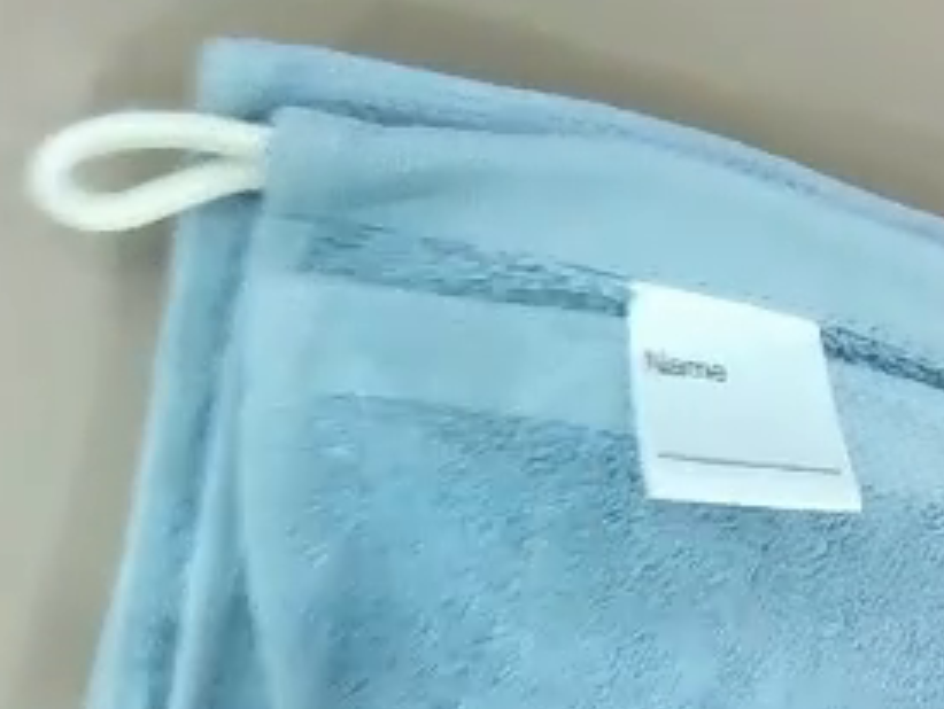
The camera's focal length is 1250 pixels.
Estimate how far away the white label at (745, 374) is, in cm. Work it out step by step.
Real size ≈ 2.9 cm
Edges: (739, 503), (749, 303)
Size in pixels = √((749 - 739)² + (503 - 303)²) = 200 px
Depth = focal length · real size / size in pixels = 1250 · 2.9 / 200 = 18.1 cm
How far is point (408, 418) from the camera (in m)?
0.178
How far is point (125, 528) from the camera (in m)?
0.206
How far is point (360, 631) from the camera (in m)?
0.192
